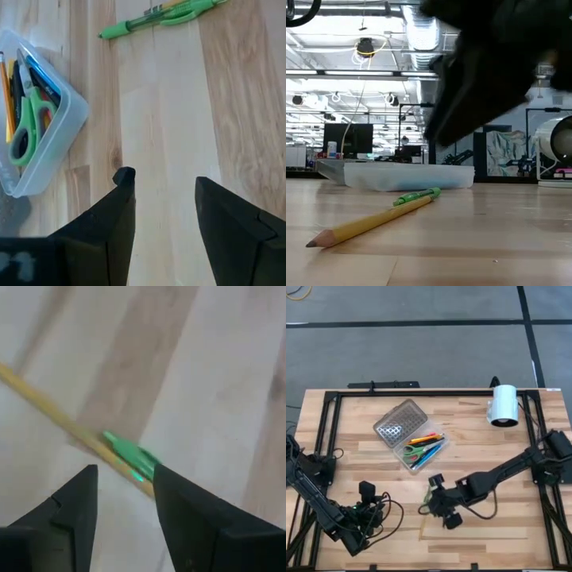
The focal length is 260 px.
Less than 21 centimeters between the lens and the green pen located at [130, 456]? Answer yes or no.
Yes.
Less than 30 centimeters between the lens and the spot at pixel [180, 323]? Answer yes or no.
Yes.
Less than 8.3 centimeters between the lens and the spot at pixel [80, 364]? Answer yes or no.
No.
Less than 8.2 centimeters between the lens and the spot at pixel [284, 554]? Answer yes or no.
Yes.
Less than 30 centimeters between the lens and the spot at pixel [257, 465]? Answer yes or no.
Yes.
Less than 12 centimeters between the lens and the spot at pixel [114, 514]? Answer yes or no.
No.
Work out how far the spot at pixel [275, 380] is from the camera's viewpoint.
23.7 centimeters.
